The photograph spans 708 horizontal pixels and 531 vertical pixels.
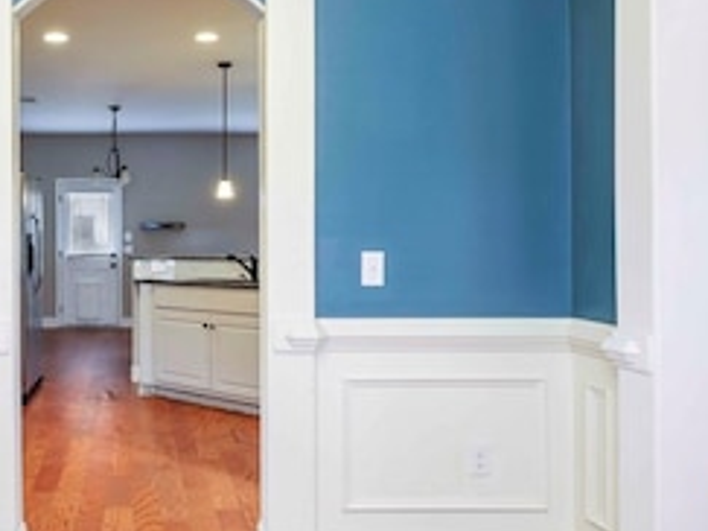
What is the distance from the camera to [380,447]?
2979 mm

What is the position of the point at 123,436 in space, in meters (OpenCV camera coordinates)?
(-1.39, 1.04, 4.66)

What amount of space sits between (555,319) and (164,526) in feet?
5.54

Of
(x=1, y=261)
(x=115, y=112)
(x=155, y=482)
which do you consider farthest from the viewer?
(x=115, y=112)

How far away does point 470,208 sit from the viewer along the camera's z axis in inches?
119

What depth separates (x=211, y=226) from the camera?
10308mm

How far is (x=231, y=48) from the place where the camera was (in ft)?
19.5

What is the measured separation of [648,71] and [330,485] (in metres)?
1.65

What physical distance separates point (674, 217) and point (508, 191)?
1.85ft

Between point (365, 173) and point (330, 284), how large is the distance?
0.41 m

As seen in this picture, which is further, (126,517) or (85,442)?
(85,442)

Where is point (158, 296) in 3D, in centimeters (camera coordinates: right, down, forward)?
(-151, 24, 595)

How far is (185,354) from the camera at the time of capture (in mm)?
5801

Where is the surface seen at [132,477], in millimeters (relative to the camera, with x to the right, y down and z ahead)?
(-1108, 1059, 3857)

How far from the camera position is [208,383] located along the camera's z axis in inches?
223

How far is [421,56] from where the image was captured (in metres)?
2.96

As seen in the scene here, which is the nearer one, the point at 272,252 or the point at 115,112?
the point at 272,252

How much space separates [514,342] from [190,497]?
5.25 ft

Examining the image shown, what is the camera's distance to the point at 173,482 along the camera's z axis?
382 centimetres

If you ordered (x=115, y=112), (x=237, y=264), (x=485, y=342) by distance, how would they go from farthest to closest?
(x=115, y=112) → (x=237, y=264) → (x=485, y=342)

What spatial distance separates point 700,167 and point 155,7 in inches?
128

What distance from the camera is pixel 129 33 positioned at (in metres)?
5.27

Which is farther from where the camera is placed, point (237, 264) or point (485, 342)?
point (237, 264)
